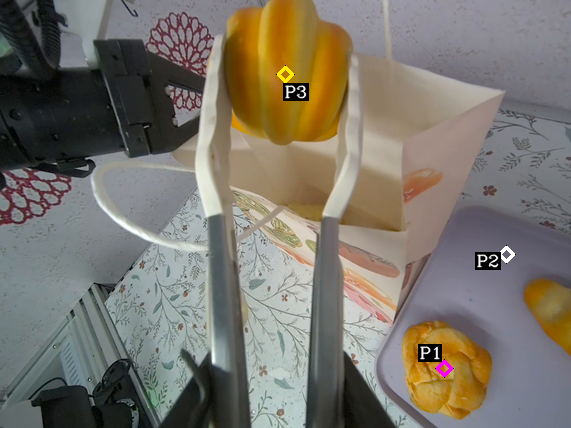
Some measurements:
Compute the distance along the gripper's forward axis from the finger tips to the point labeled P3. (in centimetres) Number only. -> 5
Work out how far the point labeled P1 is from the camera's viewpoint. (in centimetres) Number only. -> 27
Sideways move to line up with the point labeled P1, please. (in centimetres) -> right: 18
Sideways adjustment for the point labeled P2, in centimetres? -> right: 29
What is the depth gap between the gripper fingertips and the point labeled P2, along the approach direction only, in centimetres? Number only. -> 21
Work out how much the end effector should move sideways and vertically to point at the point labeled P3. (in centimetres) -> right: 0 and up: 9
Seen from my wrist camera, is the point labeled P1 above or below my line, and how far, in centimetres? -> down: 16
